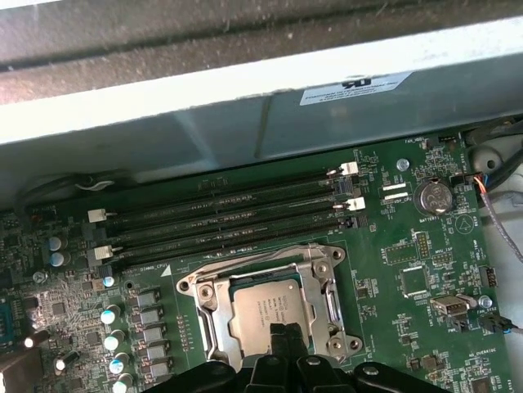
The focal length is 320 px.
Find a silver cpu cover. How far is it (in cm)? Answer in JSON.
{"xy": [288, 286], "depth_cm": 18.8}
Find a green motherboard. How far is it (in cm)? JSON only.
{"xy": [102, 264], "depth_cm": 17.9}
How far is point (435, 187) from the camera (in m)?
0.20
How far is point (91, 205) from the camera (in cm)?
19.2
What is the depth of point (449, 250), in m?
0.20
